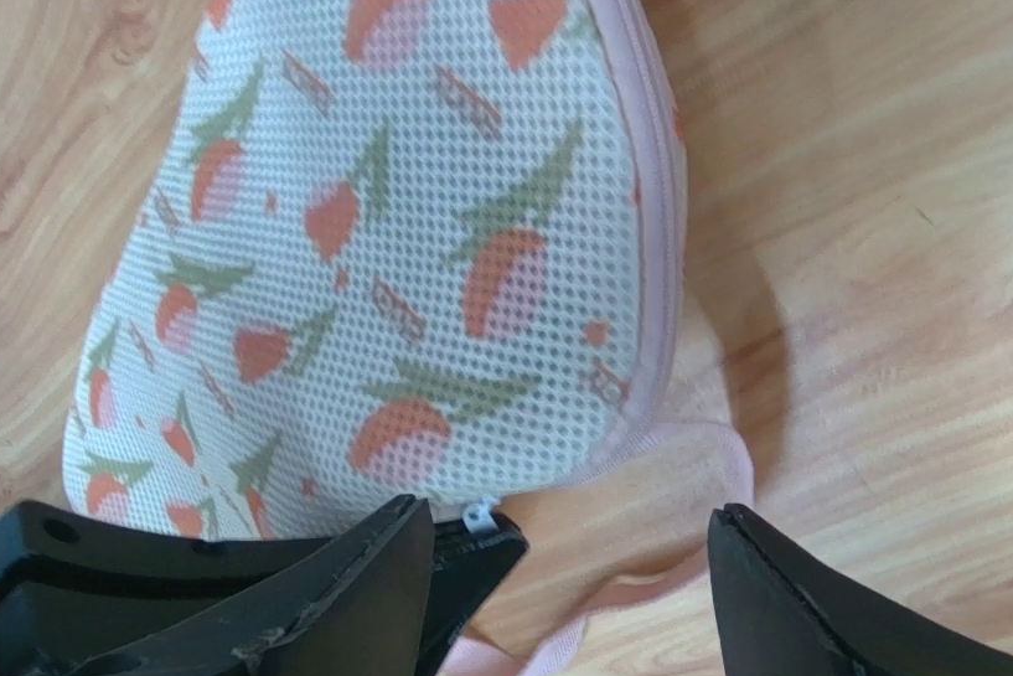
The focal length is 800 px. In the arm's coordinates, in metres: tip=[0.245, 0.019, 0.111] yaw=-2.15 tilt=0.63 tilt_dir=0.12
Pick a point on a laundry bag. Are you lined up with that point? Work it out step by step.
Laundry bag: at (381, 240)
Going straight down, the gripper lands at: (632, 439)
Gap right in the image ~ -0.071 m
Gap up in the image ~ 0.037 m
Image right, in the arm's axes = (cos(yaw), sin(yaw)) = (cos(-2.15), sin(-2.15)) = (-0.547, -0.837)
Image up, in the arm's axes = (-sin(yaw), cos(yaw)) = (0.837, -0.547)
Move = gap right * image right + gap up * image up = -0.071 * (-0.547, -0.837) + 0.037 * (0.837, -0.547) = (0.070, 0.039) m
Goal = tip + move = (0.245, 0.019) + (0.070, 0.039) = (0.315, 0.058) m
Distance to move = sqrt(0.070**2 + 0.039**2) = 0.080 m
Lined up (within 0.02 m)? 0.080 >= 0.02, so no
